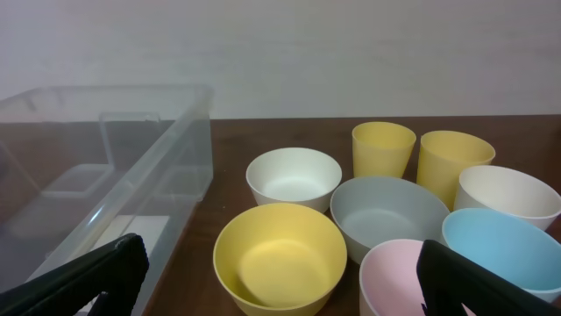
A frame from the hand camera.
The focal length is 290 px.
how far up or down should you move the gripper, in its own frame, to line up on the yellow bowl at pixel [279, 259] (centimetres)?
14.8 cm down
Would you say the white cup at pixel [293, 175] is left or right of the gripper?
right
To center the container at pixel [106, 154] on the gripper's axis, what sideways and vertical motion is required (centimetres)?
27.4 cm left and 11.1 cm down
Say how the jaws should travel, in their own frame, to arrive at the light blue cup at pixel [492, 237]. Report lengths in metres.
0.178 m right, 0.088 m down and 0.115 m forward
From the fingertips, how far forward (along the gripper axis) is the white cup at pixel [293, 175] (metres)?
0.290 m
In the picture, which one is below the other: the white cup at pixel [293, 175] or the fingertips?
the fingertips
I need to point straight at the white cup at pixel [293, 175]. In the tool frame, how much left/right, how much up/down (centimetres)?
2.0 cm right and 12.3 cm down
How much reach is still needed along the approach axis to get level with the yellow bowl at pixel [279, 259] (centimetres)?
15.2 cm
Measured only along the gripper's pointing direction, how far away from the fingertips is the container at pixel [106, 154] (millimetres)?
335 mm
